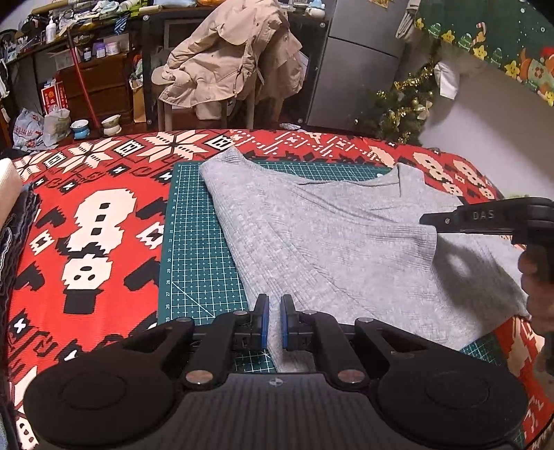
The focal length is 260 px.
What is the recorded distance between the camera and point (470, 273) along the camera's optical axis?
219 mm

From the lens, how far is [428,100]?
105.3cm

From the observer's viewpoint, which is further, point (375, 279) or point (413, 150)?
point (413, 150)

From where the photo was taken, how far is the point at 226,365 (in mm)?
68

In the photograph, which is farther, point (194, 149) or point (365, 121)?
point (365, 121)

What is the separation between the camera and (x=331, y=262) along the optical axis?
0.662 ft

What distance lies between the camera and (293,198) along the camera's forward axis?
0.240 metres

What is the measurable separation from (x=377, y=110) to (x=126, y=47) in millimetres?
1549

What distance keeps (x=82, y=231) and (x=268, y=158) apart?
0.760 feet

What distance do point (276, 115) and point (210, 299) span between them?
1525mm

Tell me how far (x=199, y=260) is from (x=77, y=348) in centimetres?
12.0

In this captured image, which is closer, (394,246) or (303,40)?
(394,246)

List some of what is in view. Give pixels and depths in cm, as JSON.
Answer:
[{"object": "green cutting mat", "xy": [194, 242], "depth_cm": 20.5}, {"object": "red patterned blanket", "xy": [86, 225], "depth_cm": 19.8}, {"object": "grey shirt", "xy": [339, 242], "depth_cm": 21.7}]

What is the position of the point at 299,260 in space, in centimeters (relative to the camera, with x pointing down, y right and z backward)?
(1.4, 1.8, -19.2)

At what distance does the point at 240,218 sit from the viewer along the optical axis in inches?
8.18

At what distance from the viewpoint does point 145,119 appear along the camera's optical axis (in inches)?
48.35

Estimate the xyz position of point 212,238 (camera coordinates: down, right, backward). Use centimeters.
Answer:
(-0.3, -5.3, -21.1)

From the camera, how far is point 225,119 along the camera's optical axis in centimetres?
126.1
